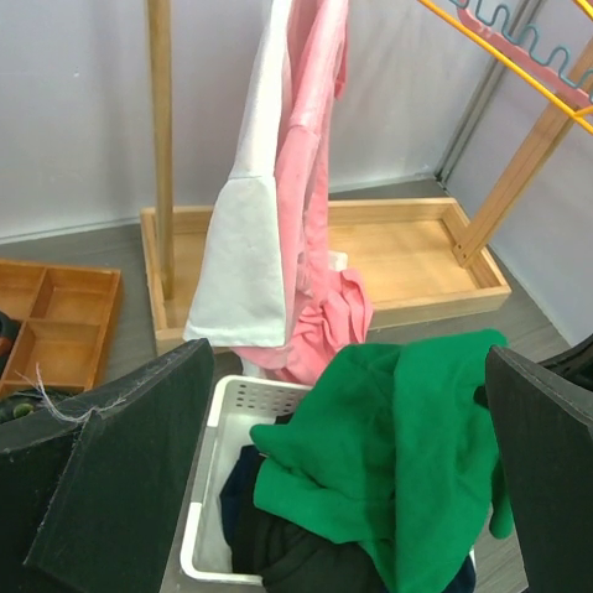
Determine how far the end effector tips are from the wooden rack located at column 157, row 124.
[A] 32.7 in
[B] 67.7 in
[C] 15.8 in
C
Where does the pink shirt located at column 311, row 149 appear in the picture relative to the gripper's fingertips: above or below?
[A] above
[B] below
A
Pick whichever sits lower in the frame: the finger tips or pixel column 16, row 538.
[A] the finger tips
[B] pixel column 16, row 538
B
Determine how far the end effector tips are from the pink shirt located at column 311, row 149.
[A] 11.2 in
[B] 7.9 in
B
